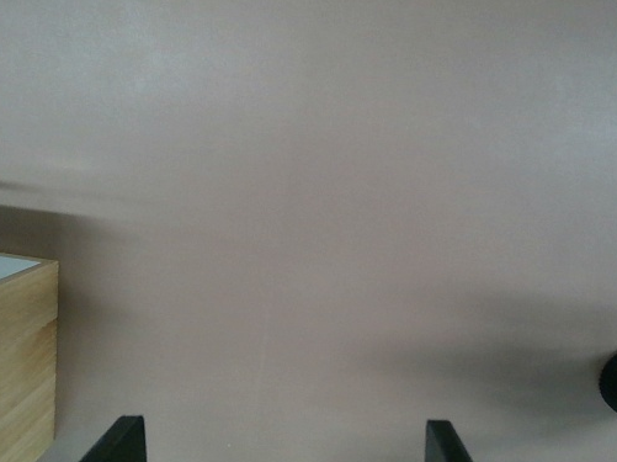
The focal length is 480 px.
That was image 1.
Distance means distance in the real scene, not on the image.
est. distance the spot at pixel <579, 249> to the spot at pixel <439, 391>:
9.6 inches.
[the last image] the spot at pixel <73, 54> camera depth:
21.7 inches.
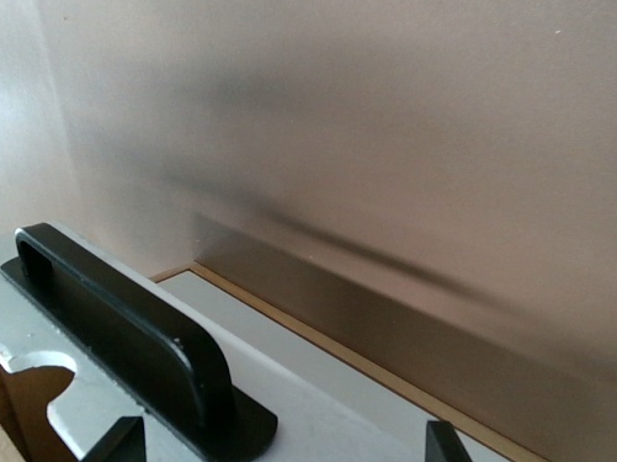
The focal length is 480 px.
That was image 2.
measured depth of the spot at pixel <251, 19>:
11.9 inches.
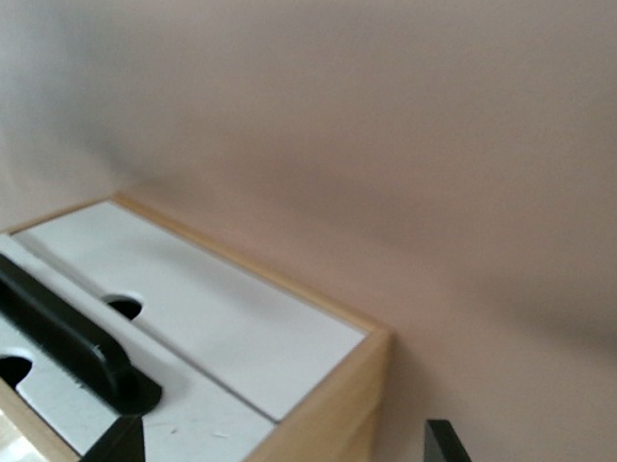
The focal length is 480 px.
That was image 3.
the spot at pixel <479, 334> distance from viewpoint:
11.4 inches.
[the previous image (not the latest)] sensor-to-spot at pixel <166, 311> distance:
6.9 inches.
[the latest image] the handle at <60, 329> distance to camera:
11.5 inches.
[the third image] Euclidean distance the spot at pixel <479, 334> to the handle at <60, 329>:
10.2 inches.
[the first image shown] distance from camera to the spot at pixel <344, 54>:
21.2 inches.
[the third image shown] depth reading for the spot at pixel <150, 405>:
10.3 inches.
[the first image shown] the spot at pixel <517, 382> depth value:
23.2 inches.
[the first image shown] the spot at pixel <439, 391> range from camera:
23.5 inches.
